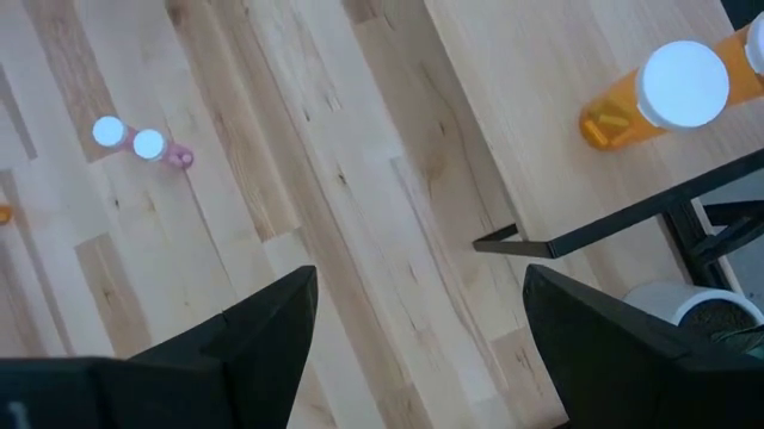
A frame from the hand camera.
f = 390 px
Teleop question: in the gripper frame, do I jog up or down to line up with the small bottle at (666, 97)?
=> Go up.
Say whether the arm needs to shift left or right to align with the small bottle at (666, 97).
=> Going by the photo, right.
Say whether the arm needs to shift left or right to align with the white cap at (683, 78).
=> Going by the photo, right.
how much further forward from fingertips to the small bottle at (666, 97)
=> 0.109 m or so.
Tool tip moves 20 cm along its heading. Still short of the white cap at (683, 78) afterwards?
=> no
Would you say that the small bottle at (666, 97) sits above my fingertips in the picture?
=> Yes.
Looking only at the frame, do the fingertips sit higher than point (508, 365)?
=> Yes.
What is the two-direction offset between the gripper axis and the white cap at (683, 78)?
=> Move the gripper 0.141 m to the right and 0.053 m up.
